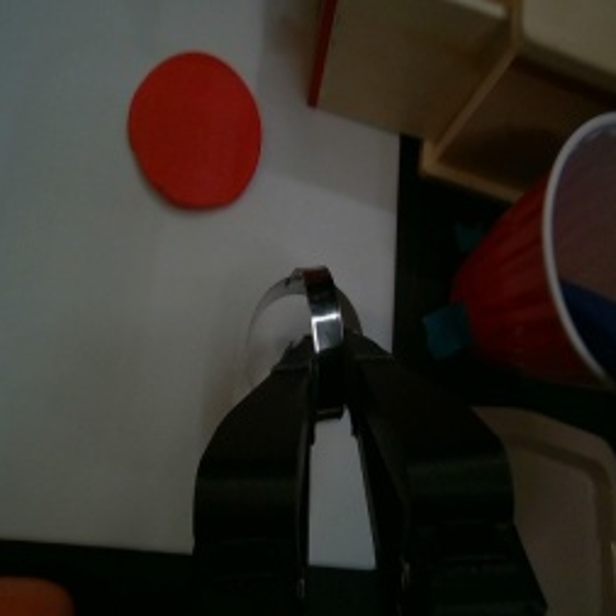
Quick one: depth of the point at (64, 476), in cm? 20.4 centimeters.
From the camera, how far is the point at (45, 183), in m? 0.225 meters.
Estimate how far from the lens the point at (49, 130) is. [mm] 231 millimeters.
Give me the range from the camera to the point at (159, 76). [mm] 241 millimeters.
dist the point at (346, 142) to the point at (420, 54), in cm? 6.6 centimeters.
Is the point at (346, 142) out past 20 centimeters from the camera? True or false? True.
